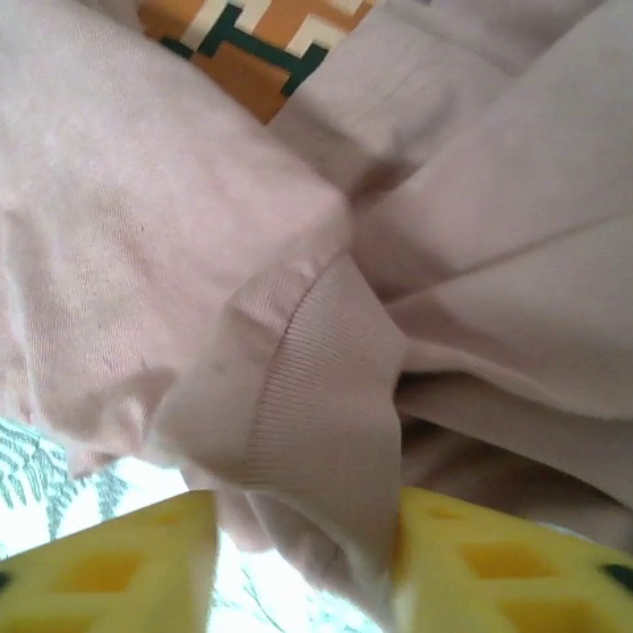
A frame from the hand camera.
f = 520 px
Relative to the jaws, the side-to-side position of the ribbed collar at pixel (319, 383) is 0.003 meters to the right.
